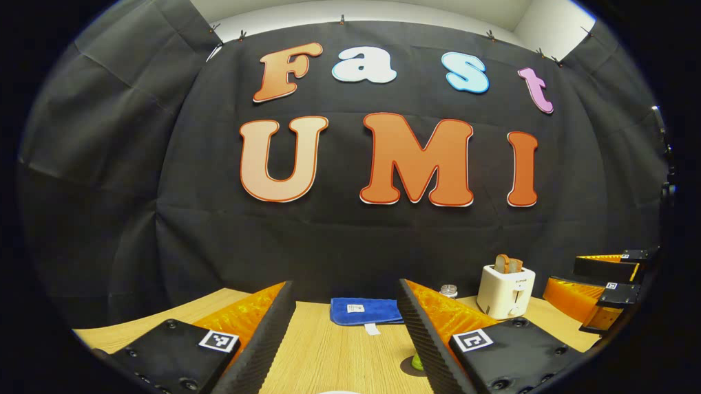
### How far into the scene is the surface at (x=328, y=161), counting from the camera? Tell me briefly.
The range from the camera to the surface at (x=328, y=161) is 67 cm.

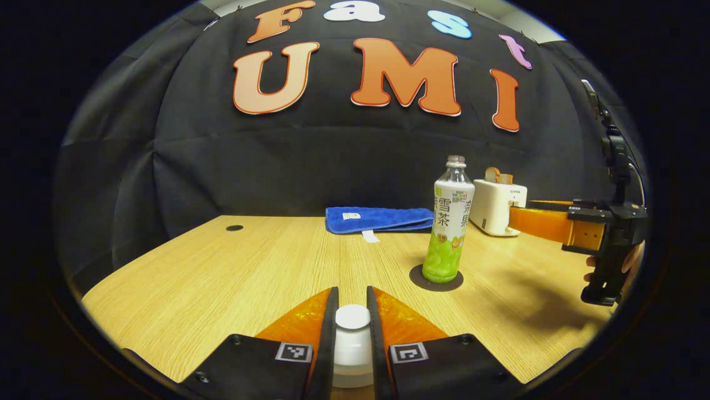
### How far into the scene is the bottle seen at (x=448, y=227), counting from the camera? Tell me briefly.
The range from the camera to the bottle seen at (x=448, y=227) is 27 cm.

